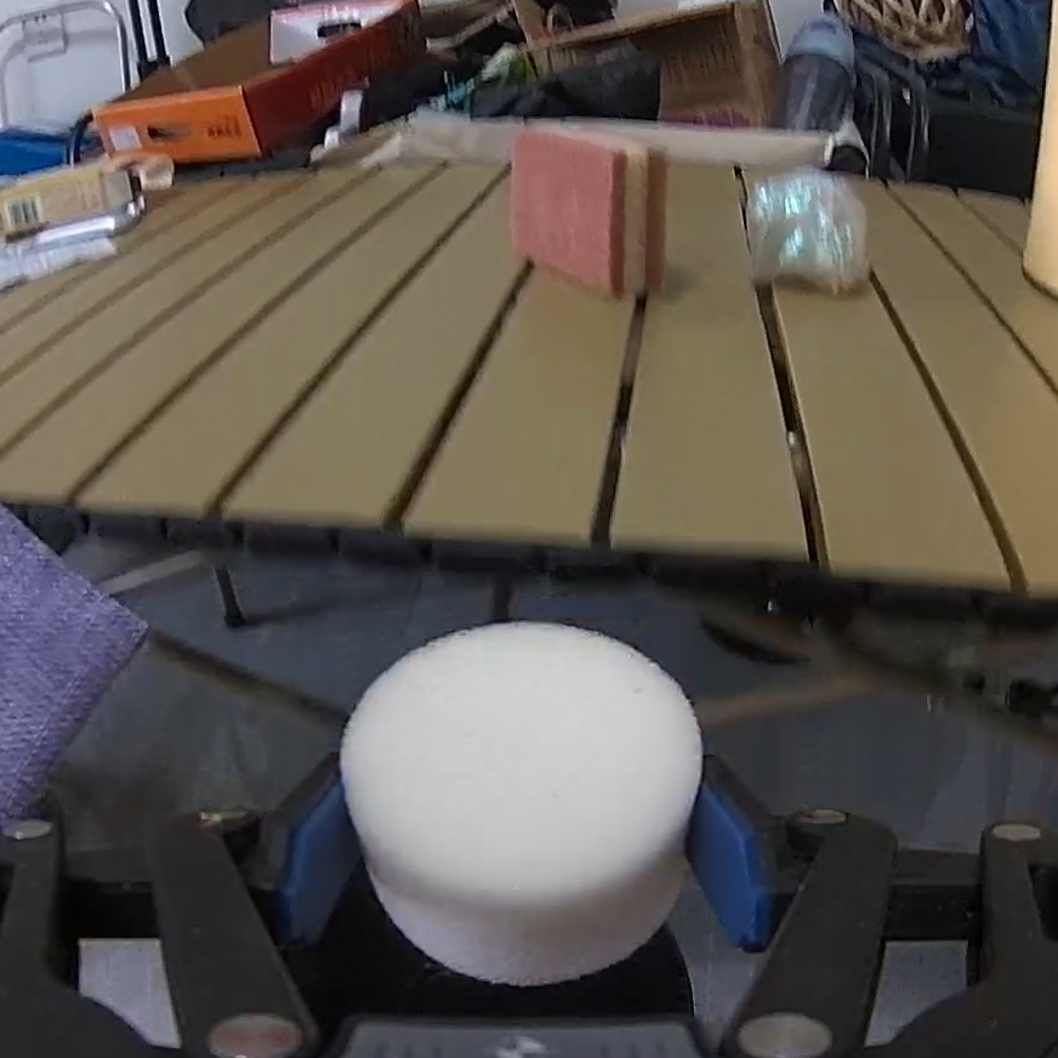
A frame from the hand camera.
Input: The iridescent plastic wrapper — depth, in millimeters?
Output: 387
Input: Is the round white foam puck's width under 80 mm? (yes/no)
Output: yes
